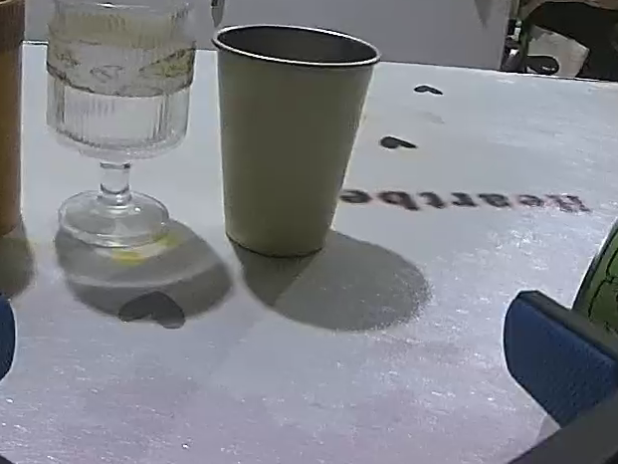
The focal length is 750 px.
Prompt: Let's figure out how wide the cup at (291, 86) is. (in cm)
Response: 6.4 cm

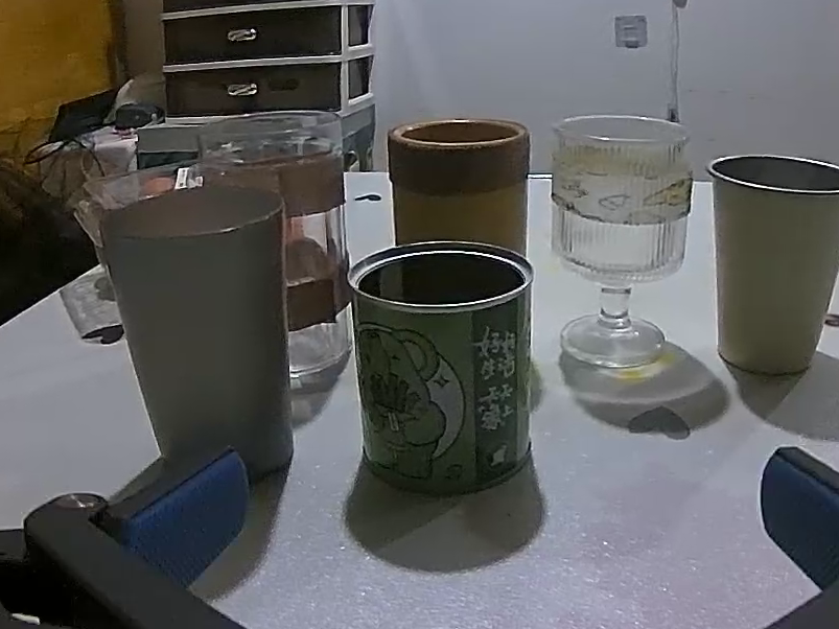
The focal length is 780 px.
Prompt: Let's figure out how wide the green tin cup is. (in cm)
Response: 6.8 cm

